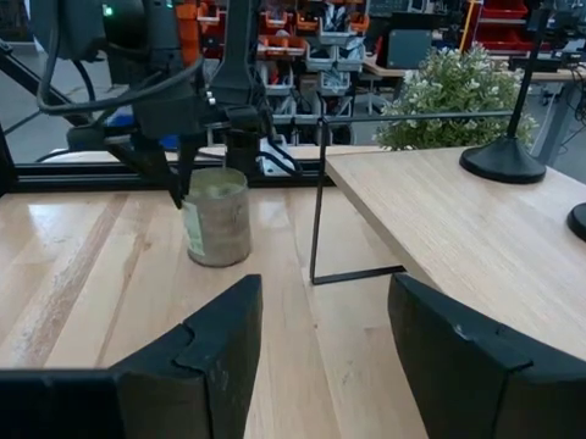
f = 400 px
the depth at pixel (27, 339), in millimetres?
348 mm
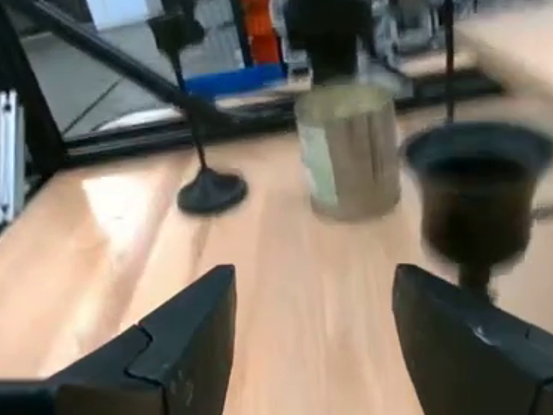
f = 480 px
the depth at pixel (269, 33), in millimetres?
2457 mm
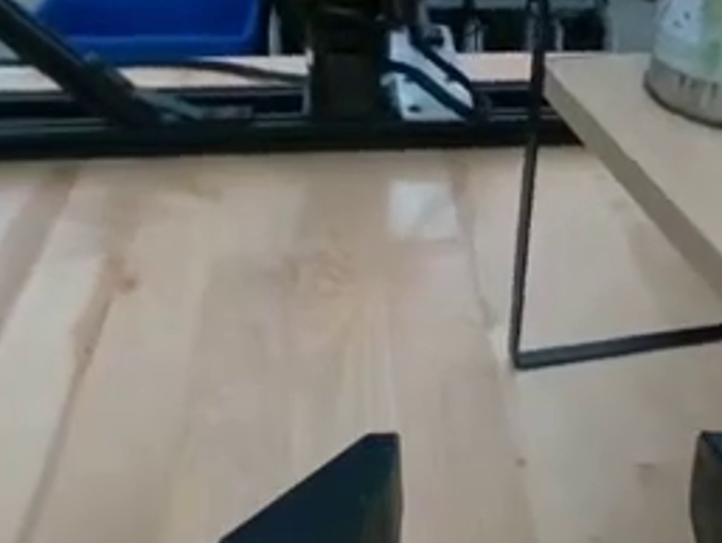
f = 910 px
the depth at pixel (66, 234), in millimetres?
536 mm
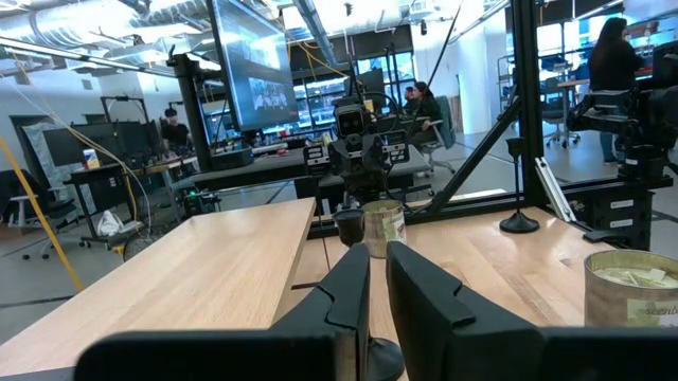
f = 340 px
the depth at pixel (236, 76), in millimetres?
1078 mm
